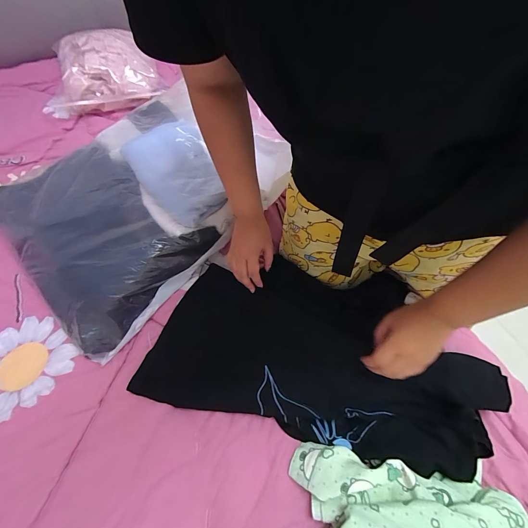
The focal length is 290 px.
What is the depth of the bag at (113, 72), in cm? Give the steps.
Edges: (61, 87), (166, 87)
Real size ≈ 31.6 cm
Size in the image = 166 − 61 = 105 px
Distance from the camera = focal length × real size ÷ size in the image = 290 × 31.6 ÷ 105 = 87.3 cm
